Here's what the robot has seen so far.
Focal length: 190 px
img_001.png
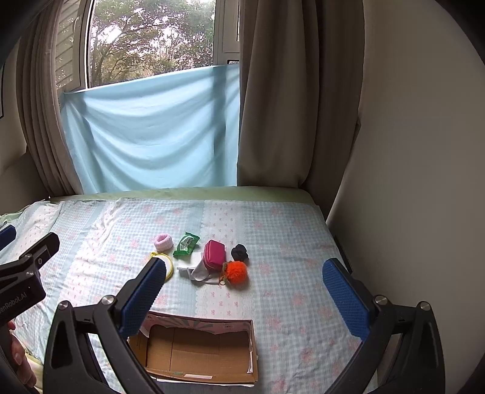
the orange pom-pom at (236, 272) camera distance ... 54cm
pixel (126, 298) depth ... 7cm
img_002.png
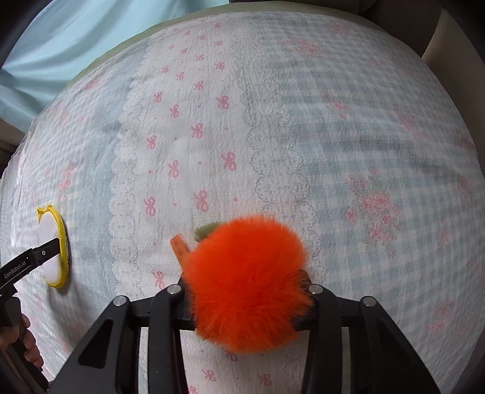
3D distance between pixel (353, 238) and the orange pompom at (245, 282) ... 9cm
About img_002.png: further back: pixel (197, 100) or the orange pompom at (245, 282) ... pixel (197, 100)
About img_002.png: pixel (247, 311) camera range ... 7cm
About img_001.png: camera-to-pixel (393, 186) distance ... 53cm
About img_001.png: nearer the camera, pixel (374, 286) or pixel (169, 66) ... pixel (374, 286)
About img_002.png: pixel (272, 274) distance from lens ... 7cm
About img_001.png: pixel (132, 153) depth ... 100cm
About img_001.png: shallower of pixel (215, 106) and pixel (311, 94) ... pixel (311, 94)
